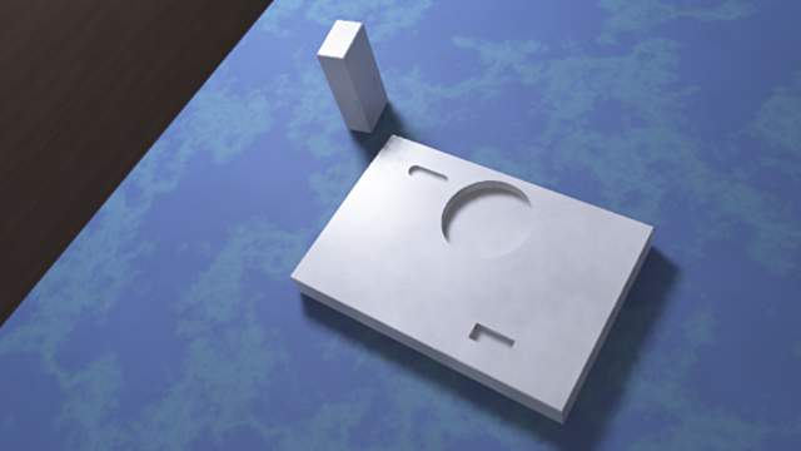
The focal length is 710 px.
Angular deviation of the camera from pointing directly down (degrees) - 35°
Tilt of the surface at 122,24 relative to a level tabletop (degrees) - 90°
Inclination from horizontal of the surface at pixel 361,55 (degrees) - 90°
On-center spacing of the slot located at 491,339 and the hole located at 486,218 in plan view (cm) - 7 cm
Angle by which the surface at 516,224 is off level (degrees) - 0°
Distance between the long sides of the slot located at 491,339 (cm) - 1 cm
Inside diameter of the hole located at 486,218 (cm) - 5 cm
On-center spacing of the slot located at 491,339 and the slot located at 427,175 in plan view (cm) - 11 cm
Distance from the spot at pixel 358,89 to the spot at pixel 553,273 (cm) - 17 cm
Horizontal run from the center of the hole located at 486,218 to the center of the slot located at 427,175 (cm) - 5 cm
